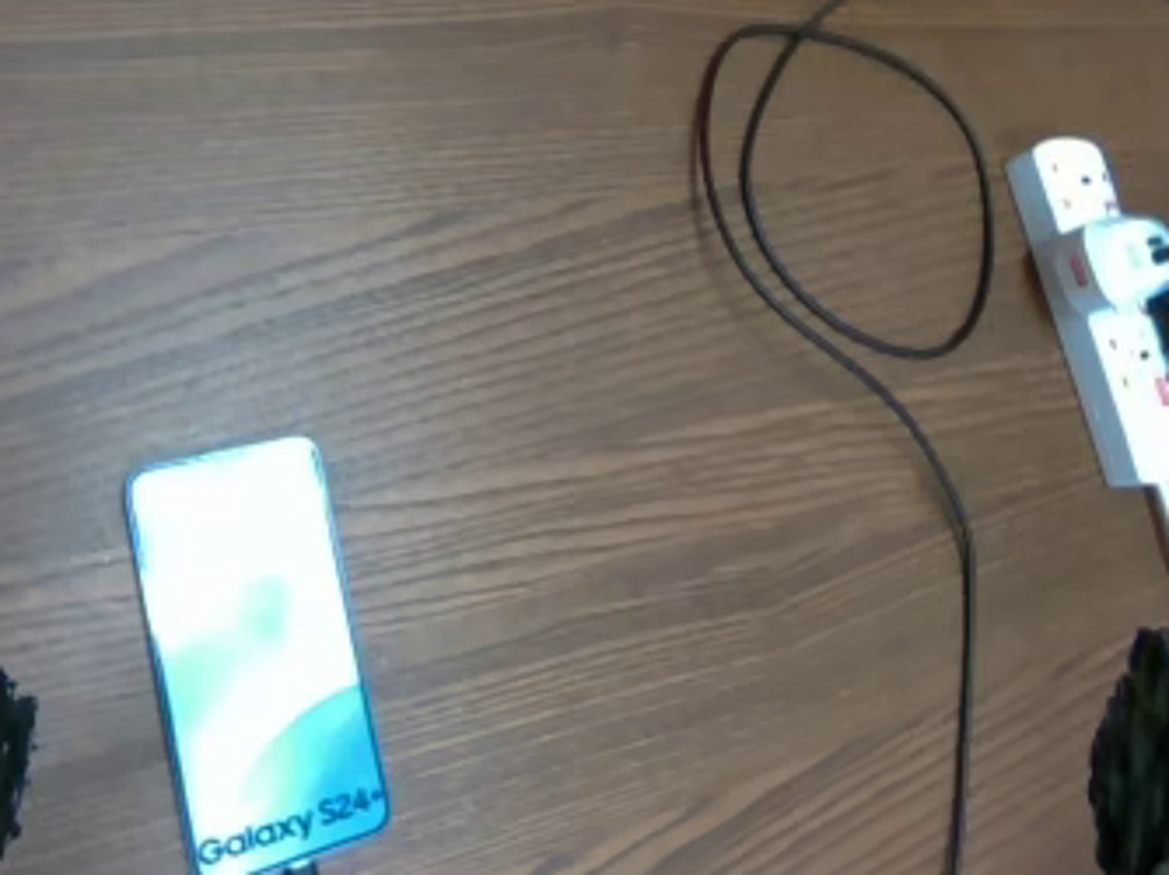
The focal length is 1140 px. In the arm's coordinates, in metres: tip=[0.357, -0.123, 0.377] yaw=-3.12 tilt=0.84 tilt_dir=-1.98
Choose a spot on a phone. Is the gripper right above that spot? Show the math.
Phone: pixel (243, 593)
Where the gripper would land: (138, 658)
Offset right in the image: about 0.036 m
Offset up in the image: about 0.025 m
Image right, in the arm's axes = (cos(yaw), sin(yaw)) = (cos(-3.12), sin(-3.12)) = (-1.000, -0.022)
Image up, in the arm's axes = (-sin(yaw), cos(yaw)) = (0.022, -1.000)
Move = offset right * image right + offset up * image up = 0.036 * (-1.000, -0.022) + 0.025 * (0.022, -1.000) = (-0.035, -0.026) m
Goal = tip + move = (0.357, -0.123) + (-0.035, -0.026) = (0.322, -0.149) m
Length of the move = sqrt((-0.035)^2 + (-0.026)^2) = 0.044 m
Lined up (within 0.02 m)? 0.044 >= 0.02, so no
